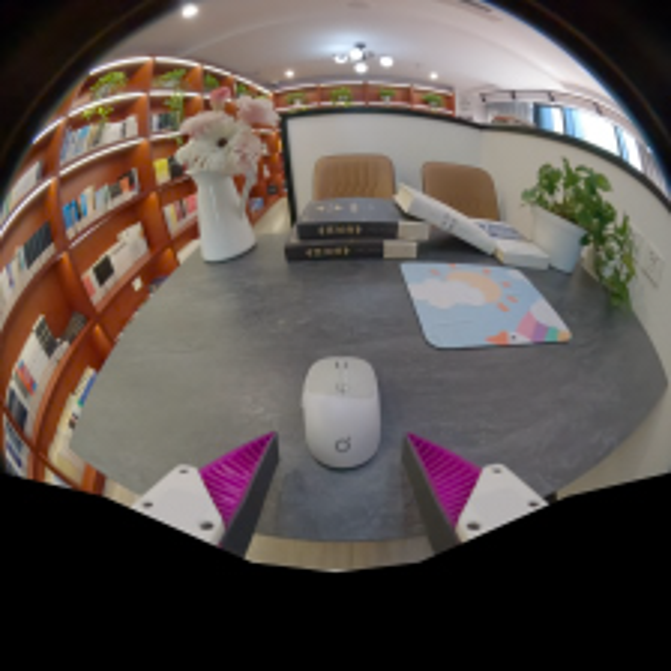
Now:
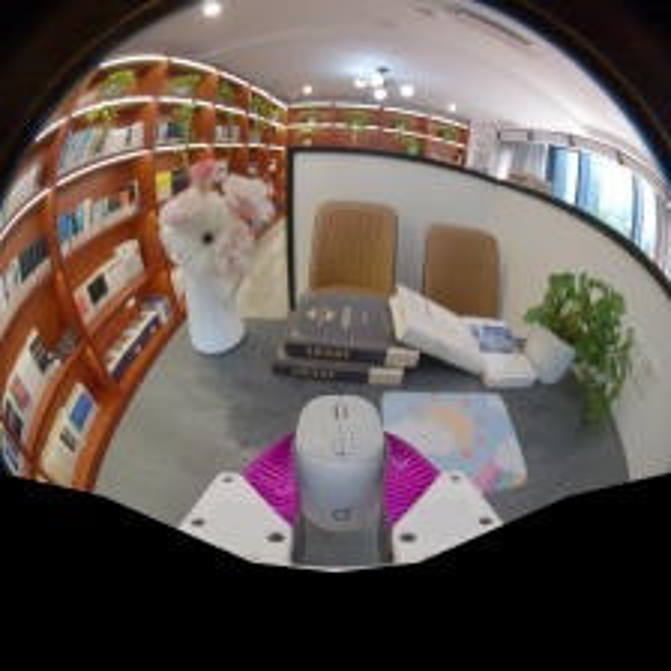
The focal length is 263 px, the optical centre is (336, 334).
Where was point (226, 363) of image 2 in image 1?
[238, 263]
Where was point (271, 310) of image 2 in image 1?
hidden
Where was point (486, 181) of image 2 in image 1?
[473, 127]
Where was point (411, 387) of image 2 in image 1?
[428, 259]
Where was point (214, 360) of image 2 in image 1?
[226, 264]
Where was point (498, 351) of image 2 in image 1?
[507, 239]
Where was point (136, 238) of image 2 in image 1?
[139, 221]
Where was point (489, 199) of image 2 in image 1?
[478, 144]
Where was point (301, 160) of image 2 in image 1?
[293, 124]
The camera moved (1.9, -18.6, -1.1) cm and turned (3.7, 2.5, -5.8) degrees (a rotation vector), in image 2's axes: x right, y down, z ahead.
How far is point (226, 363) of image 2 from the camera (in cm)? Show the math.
In image 1: (238, 263)
Lens distortion: too large to triangulate
Estimated depth: about 49.0 cm
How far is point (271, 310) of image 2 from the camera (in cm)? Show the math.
In image 1: hidden, so can't triangulate
Estimated depth: about 234.5 cm
